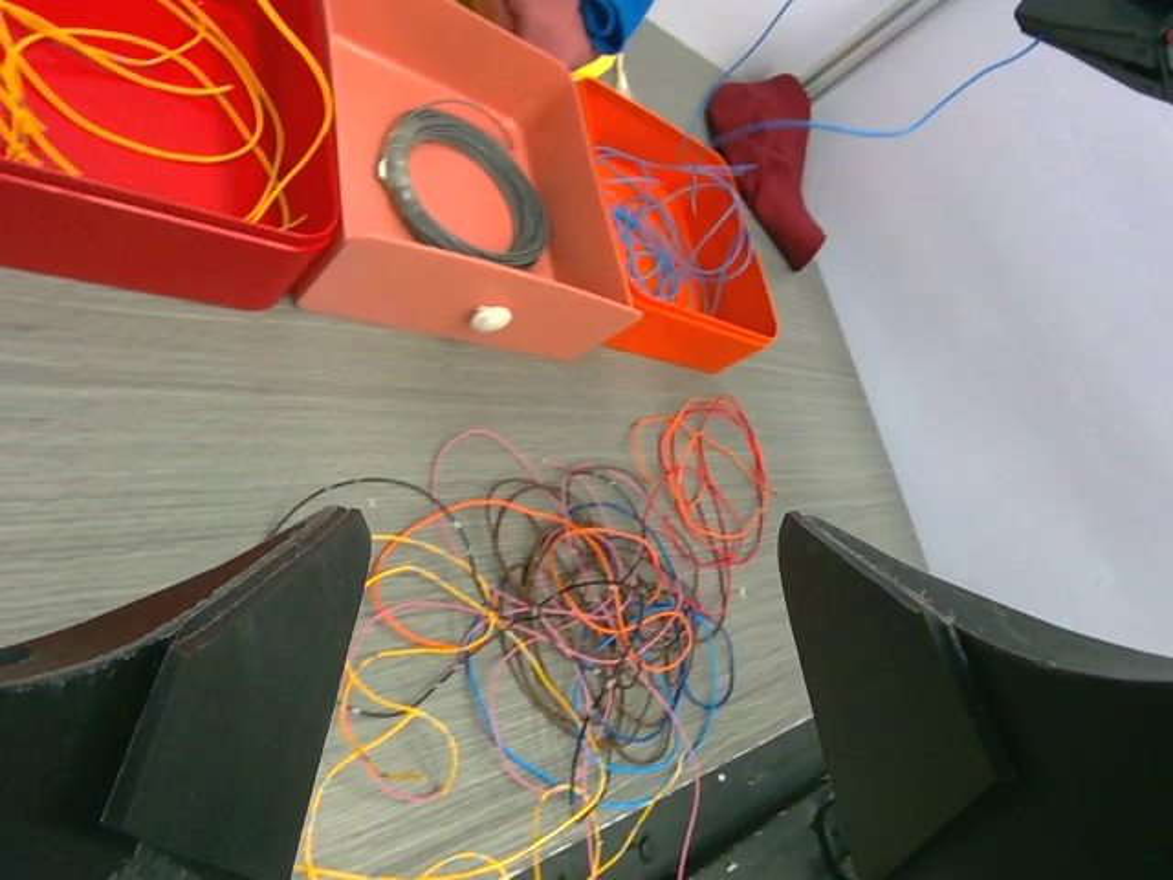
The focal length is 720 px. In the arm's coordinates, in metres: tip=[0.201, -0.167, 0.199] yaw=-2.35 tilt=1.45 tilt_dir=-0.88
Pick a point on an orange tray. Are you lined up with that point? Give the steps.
Orange tray: at (673, 330)
Going straight down, the gripper lands at: (242, 683)
Error right in the image ≈ 0.215 m
Error up in the image ≈ 0.259 m
Image right, in the arm's axes = (cos(yaw), sin(yaw)) = (cos(-2.35), sin(-2.35)) = (-0.703, -0.711)
Image up, in the arm's axes = (-sin(yaw), cos(yaw)) = (0.711, -0.703)
Move = error right × image right + error up × image up = 0.215 × (-0.703, -0.711) + 0.259 × (0.711, -0.703) = (0.033, -0.335) m
Target = tip + move = (0.201, -0.167) + (0.033, -0.335) = (0.234, -0.502) m
Distance to move = √(0.033² + (-0.335)²) = 0.337 m
Lined up (within 0.02 m)? 0.337 ≥ 0.02, so no
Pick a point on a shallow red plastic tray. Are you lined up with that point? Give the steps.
Shallow red plastic tray: at (153, 224)
Going straight down, the gripper lands at: (242, 683)
Error right in the image ≈ -0.084 m
Error up in the image ≈ 0.141 m
Image right, in the arm's axes = (cos(yaw), sin(yaw)) = (cos(-2.35), sin(-2.35)) = (-0.703, -0.711)
Image up, in the arm's axes = (-sin(yaw), cos(yaw)) = (0.711, -0.703)
Move = error right × image right + error up × image up = -0.084 × (-0.703, -0.711) + 0.141 × (0.711, -0.703) = (0.159, -0.039) m
Target = tip + move = (0.201, -0.167) + (0.159, -0.039) = (0.360, -0.206) m
Distance to move = √(0.159² + (-0.039)²) = 0.164 m
Lined up (within 0.02 m)? 0.164 ≥ 0.02, so no
